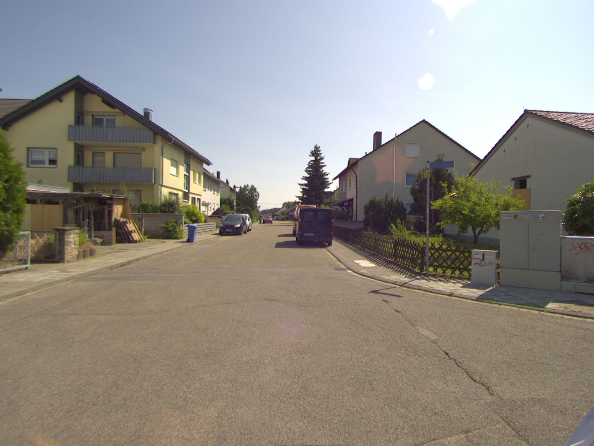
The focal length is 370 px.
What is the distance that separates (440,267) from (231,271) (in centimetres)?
555

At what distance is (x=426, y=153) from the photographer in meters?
33.4

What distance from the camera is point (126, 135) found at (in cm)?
2687

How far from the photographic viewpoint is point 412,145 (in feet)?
110

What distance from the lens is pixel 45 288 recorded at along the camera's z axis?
782 cm

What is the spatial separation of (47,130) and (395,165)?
90.6 feet

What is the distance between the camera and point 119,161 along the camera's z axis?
1134 inches

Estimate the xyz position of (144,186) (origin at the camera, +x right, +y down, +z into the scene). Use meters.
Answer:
(-11.61, -2.70, 28.76)

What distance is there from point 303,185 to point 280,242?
45.5 metres

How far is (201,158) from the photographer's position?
3760 centimetres

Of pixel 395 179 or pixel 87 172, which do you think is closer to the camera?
pixel 87 172

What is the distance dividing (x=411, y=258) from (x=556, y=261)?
365 centimetres

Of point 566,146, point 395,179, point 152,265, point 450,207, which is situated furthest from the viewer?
point 395,179

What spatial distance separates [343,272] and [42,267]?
26.1 ft

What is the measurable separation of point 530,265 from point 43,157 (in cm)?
3115

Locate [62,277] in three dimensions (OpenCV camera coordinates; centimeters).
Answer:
(-555, 123, 902)

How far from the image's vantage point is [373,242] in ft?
48.6

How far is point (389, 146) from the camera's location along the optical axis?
33.3 m

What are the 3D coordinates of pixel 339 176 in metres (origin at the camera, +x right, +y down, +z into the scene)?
(5.32, -5.57, 46.05)

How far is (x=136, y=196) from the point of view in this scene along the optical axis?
94.7 ft

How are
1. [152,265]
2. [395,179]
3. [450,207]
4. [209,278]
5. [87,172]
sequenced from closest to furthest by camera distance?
[209,278], [152,265], [450,207], [87,172], [395,179]

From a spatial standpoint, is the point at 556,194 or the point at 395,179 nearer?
the point at 556,194

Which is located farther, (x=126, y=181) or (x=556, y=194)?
(x=126, y=181)
